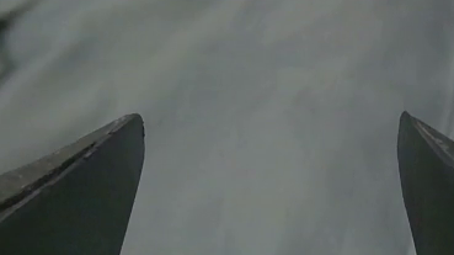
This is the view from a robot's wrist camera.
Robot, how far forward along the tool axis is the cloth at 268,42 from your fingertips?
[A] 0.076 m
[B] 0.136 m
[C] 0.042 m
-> B
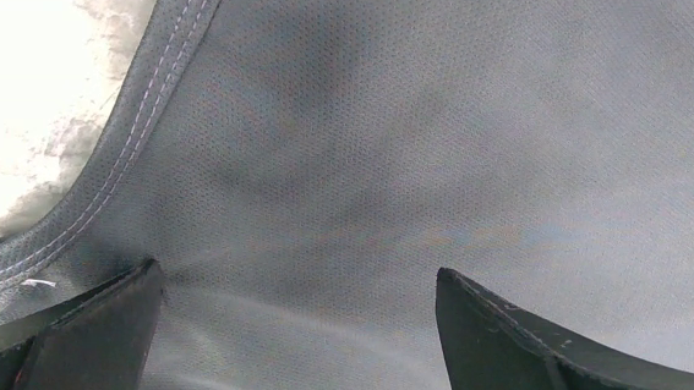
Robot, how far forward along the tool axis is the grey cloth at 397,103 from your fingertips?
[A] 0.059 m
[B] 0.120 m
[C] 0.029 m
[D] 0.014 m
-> C
